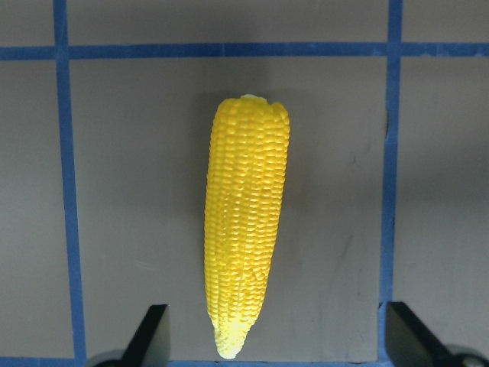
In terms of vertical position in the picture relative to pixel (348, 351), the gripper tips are further up.
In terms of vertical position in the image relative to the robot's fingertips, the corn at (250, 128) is further up.
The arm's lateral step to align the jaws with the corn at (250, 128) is 0.4 inches to the left.
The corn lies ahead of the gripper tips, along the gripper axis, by 2.4 inches.
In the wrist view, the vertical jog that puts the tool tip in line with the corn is 3.4 inches up.
